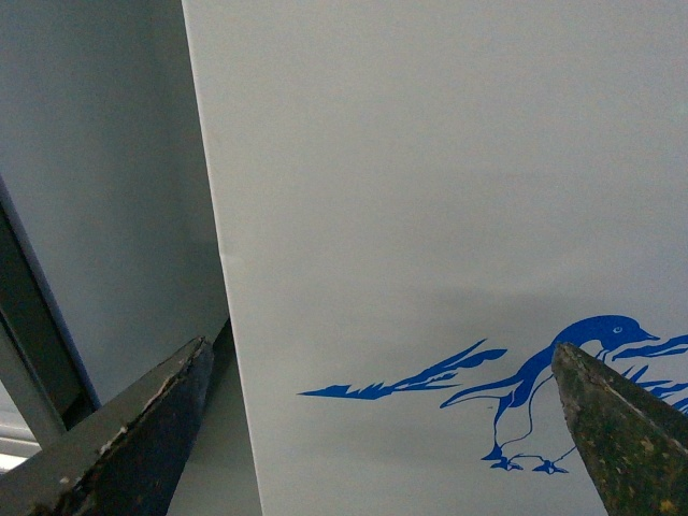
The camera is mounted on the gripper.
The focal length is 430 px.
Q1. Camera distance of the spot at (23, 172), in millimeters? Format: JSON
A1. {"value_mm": 334}

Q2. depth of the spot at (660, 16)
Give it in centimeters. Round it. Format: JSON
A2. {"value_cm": 15}

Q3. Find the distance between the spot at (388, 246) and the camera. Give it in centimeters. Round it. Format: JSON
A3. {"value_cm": 20}

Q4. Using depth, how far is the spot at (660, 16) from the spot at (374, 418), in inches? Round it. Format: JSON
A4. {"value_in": 9}

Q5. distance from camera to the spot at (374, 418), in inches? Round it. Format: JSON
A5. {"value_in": 10}

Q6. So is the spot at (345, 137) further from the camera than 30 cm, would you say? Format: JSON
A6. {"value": false}

